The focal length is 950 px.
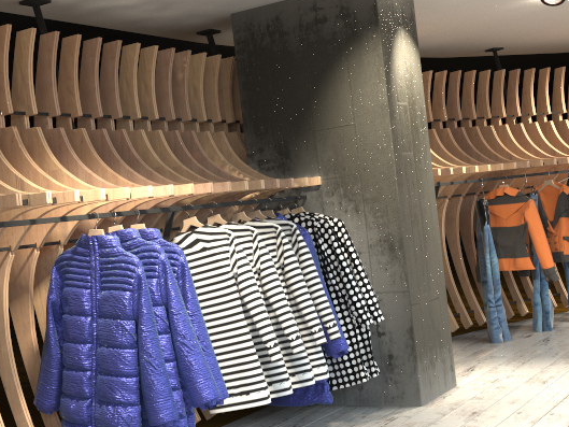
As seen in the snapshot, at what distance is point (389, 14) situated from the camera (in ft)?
20.8

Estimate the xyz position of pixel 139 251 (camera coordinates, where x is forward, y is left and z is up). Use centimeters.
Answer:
(465, 71, -18)

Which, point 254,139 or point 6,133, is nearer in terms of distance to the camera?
point 6,133

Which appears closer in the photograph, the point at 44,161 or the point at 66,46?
the point at 44,161

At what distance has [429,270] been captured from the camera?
6.50 m

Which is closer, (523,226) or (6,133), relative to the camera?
(6,133)

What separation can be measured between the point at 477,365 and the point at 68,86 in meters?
3.85

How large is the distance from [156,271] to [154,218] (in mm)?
1199

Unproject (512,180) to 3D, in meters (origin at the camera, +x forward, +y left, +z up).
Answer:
(9.38, -2.21, 0.32)

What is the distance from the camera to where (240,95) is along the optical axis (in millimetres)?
6738

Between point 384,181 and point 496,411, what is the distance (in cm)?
159

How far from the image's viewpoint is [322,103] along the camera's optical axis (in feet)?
21.0

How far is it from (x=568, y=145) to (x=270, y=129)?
179 inches

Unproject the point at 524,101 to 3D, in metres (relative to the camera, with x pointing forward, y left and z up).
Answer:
(9.96, -2.46, 1.15)

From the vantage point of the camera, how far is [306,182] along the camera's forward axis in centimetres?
627

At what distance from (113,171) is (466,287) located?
471 cm

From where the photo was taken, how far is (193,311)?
4742 mm

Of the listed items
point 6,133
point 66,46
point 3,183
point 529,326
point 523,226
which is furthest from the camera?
point 529,326

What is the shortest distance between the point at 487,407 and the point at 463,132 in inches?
154

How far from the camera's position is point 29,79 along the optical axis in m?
5.23

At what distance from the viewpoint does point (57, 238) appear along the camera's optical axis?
5.19 meters

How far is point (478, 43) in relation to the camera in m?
9.51

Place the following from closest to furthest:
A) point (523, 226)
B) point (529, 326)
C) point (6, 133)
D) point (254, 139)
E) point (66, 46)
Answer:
point (6, 133) → point (66, 46) → point (254, 139) → point (523, 226) → point (529, 326)
